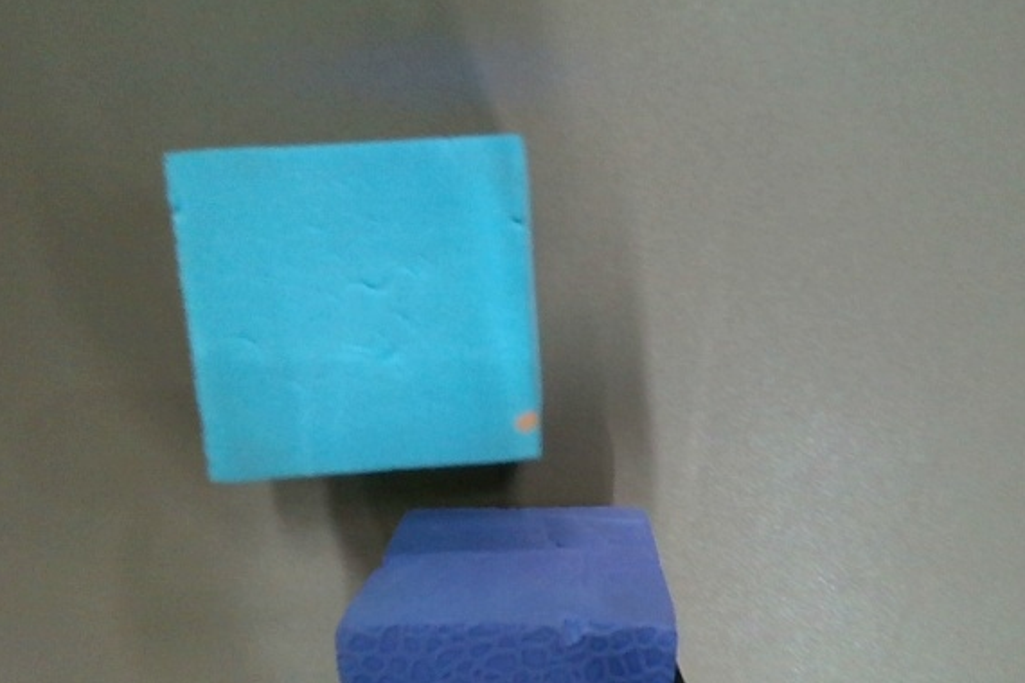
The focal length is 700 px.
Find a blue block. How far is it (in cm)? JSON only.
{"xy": [358, 274], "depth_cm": 12.2}
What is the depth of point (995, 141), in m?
0.17
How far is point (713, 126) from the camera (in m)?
0.17
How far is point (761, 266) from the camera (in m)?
0.18
